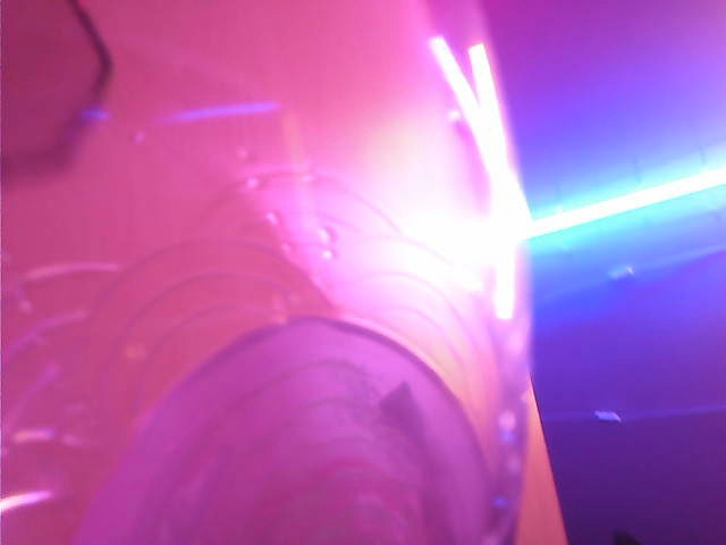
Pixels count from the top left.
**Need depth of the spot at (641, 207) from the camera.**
That's 1.483 meters.

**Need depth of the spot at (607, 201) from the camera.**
That's 1.523 meters.

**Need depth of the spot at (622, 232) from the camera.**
That's 1.509 meters.

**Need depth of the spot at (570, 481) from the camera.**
That's 1.551 meters.

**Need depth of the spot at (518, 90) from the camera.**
That's 1.645 meters.

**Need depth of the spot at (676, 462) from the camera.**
That's 1.406 meters.

